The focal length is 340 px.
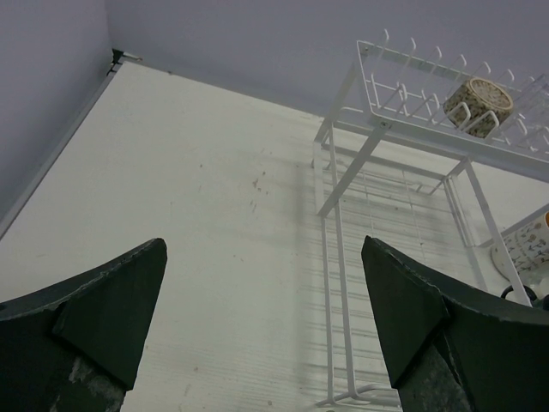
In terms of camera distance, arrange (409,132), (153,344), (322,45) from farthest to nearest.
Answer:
(322,45)
(153,344)
(409,132)

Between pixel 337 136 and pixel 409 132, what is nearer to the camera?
pixel 409 132

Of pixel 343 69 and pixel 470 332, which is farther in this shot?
pixel 343 69

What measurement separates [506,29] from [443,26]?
0.11 meters

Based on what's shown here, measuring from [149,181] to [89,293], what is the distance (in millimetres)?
446

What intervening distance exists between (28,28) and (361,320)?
590 mm

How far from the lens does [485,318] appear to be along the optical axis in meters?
0.07

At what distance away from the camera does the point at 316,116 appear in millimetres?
726

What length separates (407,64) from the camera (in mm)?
453

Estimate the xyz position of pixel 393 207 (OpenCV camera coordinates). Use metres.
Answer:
(0.212, -0.002, 0.623)

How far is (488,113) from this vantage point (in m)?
0.38

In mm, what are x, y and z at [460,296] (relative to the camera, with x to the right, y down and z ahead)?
(47, 23, 85)

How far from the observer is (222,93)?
0.68 meters

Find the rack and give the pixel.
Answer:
[339,249]

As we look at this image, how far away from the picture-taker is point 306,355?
42.1 cm

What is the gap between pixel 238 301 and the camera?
17.25 inches

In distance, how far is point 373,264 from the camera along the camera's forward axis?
13.8 cm

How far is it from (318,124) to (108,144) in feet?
1.33
